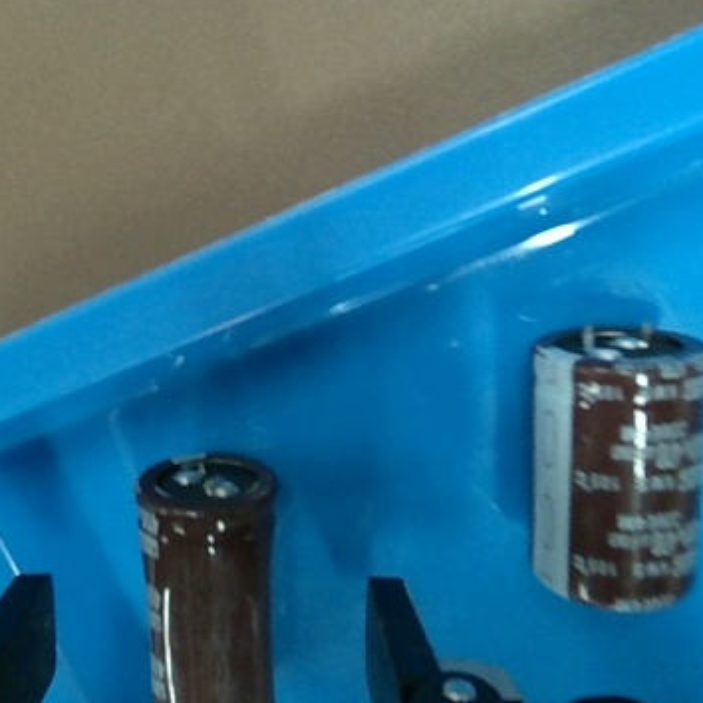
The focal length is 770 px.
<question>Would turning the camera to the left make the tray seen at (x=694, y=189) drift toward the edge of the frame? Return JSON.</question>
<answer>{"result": "yes"}</answer>
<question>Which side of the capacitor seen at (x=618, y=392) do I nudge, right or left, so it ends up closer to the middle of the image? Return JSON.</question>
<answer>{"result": "right"}</answer>
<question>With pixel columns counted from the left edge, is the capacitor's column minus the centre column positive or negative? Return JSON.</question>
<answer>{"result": "positive"}</answer>
